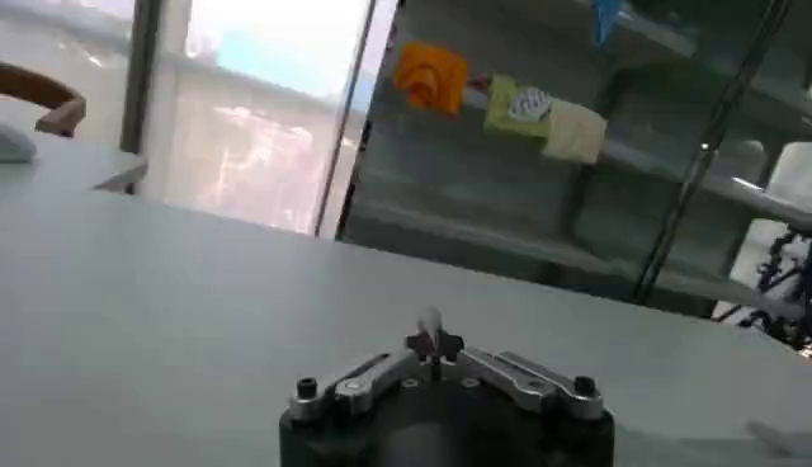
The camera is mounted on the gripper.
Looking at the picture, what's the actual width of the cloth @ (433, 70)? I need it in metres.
roughly 0.182 metres
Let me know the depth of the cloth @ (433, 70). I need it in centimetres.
roughly 103.6 centimetres
